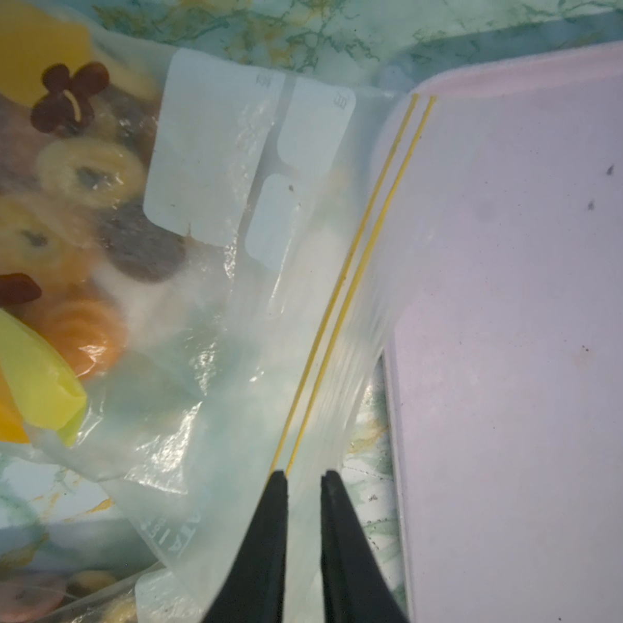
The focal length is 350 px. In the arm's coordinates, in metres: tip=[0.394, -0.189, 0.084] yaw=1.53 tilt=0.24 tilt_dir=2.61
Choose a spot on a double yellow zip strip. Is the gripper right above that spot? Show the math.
Double yellow zip strip: at (379, 224)
Going straight down, the gripper lands at: (279, 368)
Gap right in the picture ≈ 0.044 m
Gap up in the picture ≈ 0.062 m
Picture right, in the arm's axes = (cos(yaw), sin(yaw)) = (cos(1.53), sin(1.53)) = (0.041, 0.999)
Picture up, in the arm's axes = (-sin(yaw), cos(yaw)) = (-0.999, 0.041)
Move = gap right × picture right + gap up × picture up = 0.044 × (0.041, 0.999) + 0.062 × (-0.999, 0.041) = (-0.060, 0.046) m
Goal = tip + move = (0.394, -0.189) + (-0.060, 0.046) = (0.334, -0.143) m
Length of the move = √((-0.060)² + 0.046²) = 0.076 m
Lined up (within 0.02 m)? 0.076 ≥ 0.02, so no
